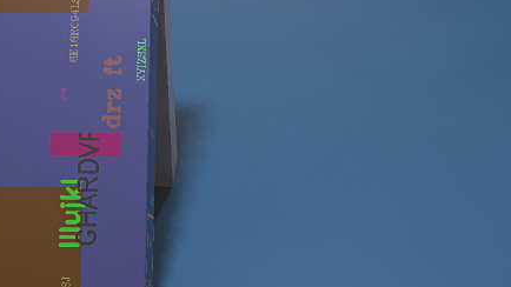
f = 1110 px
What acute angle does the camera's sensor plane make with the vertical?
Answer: 32°.
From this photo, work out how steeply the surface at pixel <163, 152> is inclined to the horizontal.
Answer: 90°.
